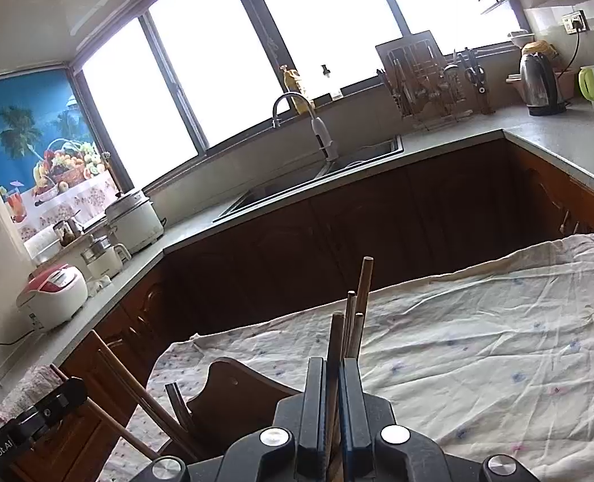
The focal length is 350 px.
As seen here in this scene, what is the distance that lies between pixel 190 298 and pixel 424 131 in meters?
1.267

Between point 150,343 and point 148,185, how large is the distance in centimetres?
127.2

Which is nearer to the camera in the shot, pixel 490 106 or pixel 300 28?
pixel 490 106

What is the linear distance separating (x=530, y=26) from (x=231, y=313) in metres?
2.099

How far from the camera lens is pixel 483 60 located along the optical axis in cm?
126.8

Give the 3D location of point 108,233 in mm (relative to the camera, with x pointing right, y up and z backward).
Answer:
(-1020, 64, -1692)

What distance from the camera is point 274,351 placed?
50.5cm

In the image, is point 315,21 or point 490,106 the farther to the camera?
point 315,21

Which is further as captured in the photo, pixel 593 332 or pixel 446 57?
pixel 446 57

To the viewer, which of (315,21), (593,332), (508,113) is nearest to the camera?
(593,332)

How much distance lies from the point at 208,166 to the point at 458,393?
6.038 ft

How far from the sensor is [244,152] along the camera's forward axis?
181.9 centimetres

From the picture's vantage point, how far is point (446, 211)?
1.120m

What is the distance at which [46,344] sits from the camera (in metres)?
1.033

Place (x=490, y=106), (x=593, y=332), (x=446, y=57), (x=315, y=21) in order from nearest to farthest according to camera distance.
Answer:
(x=593, y=332) < (x=490, y=106) < (x=446, y=57) < (x=315, y=21)

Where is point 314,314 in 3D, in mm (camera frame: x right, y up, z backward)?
(26, -112, -526)

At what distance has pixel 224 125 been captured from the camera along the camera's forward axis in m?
1.984

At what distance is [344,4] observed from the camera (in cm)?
152.7

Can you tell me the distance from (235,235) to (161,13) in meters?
1.615

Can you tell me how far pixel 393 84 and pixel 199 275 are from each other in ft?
3.800

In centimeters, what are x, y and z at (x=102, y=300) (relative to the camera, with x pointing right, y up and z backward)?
(-75.8, -21.0, -119.0)

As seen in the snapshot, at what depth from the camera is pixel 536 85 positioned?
902 mm

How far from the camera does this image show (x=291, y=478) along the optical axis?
65 mm
